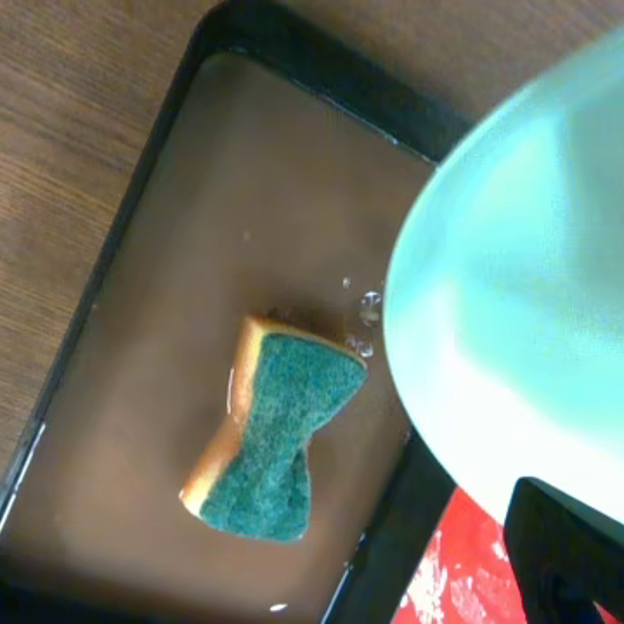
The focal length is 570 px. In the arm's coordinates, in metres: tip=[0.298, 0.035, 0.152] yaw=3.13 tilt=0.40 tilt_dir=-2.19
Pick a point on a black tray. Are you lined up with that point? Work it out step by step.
Black tray: pixel (250, 28)
Spot straight below the gripper: (148, 342)
Offset right in the picture ≈ 0.039 m
Offset up in the picture ≈ 0.130 m
Picture right, in the arm's axes = (cos(yaw), sin(yaw)) = (cos(3.13), sin(3.13)) = (-1.000, 0.012)
Picture up, in the arm's axes = (-sin(yaw), cos(yaw)) = (-0.012, -1.000)
Move = offset right × picture right + offset up × picture up = 0.039 × (-1.000, 0.012) + 0.130 × (-0.012, -1.000) = (-0.041, -0.130) m
New position = tip + move = (0.298, 0.035) + (-0.041, -0.130) = (0.257, -0.095) m
Length of the move = √((-0.041)² + (-0.130)²) = 0.136 m
Lined up (within 0.02 m)? 0.136 ≥ 0.02, so no
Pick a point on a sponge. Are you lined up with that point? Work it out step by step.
Sponge: pixel (299, 375)
Spot straight below the gripper: (148, 342)
Offset right in the picture ≈ 0.059 m
Offset up in the picture ≈ -0.010 m
Picture right, in the arm's axes = (cos(yaw), sin(yaw)) = (cos(3.13), sin(3.13)) = (-1.000, 0.012)
Picture up, in the arm's axes = (-sin(yaw), cos(yaw)) = (-0.012, -1.000)
Move = offset right × picture right + offset up × picture up = 0.059 × (-1.000, 0.012) + (-0.010) × (-0.012, -1.000) = (-0.059, 0.011) m
New position = tip + move = (0.298, 0.035) + (-0.059, 0.011) = (0.239, 0.046) m
Length of the move = √((-0.059)² + 0.011²) = 0.060 m
Lined up (within 0.02 m)? 0.060 ≥ 0.02, so no
